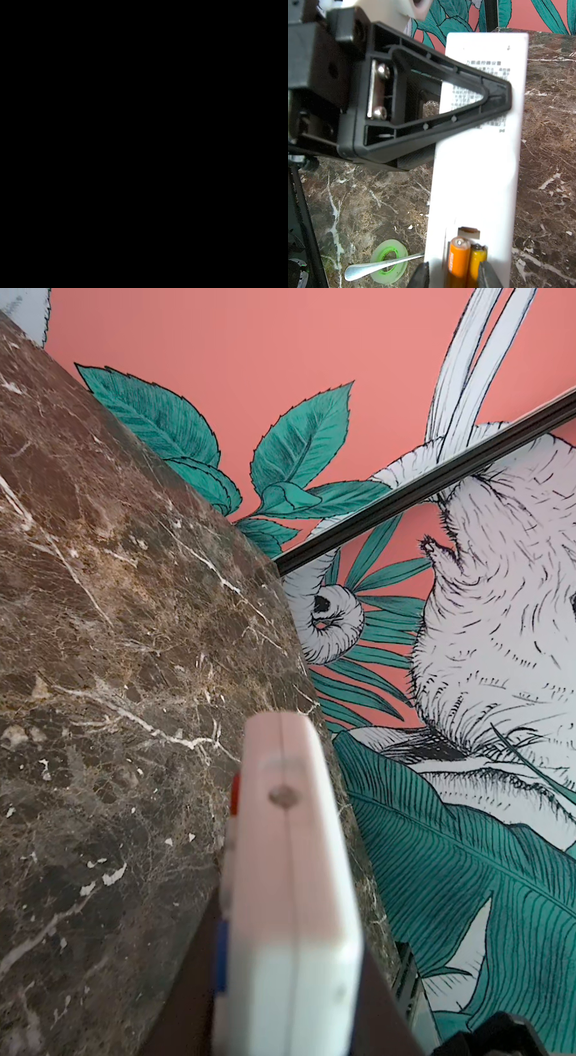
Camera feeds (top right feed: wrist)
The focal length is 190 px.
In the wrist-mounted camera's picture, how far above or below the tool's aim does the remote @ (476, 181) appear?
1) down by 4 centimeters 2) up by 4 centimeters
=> 2
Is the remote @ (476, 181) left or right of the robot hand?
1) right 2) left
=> 1
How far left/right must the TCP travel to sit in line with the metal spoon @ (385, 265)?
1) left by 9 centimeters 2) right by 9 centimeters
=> 1
